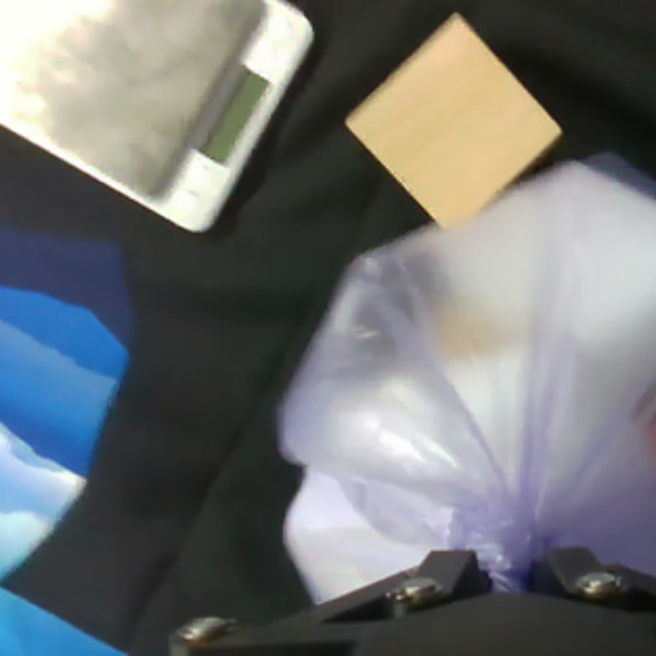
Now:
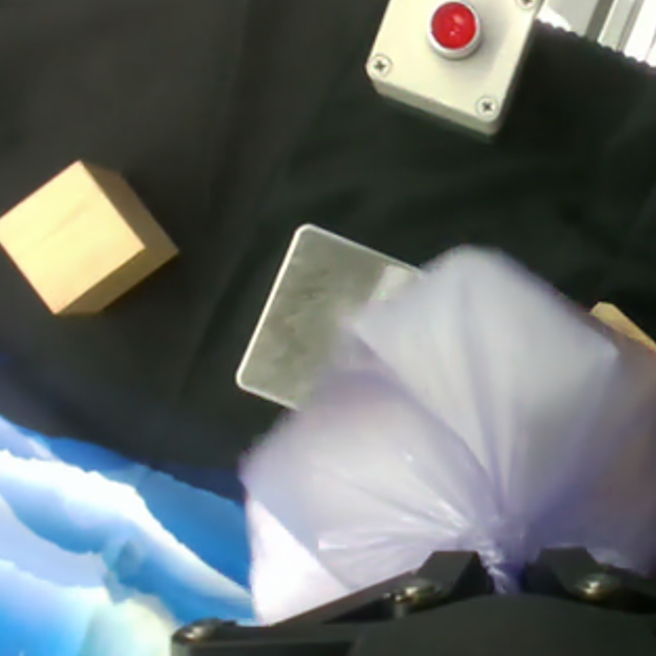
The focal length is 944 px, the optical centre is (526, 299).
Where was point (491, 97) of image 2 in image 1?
out of view
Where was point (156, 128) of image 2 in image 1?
out of view
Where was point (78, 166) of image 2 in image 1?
out of view
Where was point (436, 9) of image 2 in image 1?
out of view
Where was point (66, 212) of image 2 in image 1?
out of view
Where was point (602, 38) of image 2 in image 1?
out of view
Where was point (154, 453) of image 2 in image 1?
out of view
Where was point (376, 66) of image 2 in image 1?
out of view
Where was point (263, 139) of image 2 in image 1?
out of view
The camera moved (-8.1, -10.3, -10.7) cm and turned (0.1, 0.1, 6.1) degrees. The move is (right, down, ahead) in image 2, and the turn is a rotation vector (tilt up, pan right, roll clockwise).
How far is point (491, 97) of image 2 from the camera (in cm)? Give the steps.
Same point in image 1: out of view, so can't triangulate
Depth ≈ 49.6 cm
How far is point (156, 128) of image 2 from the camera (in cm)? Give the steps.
Same point in image 1: out of view, so can't triangulate
Depth ≈ 56.8 cm
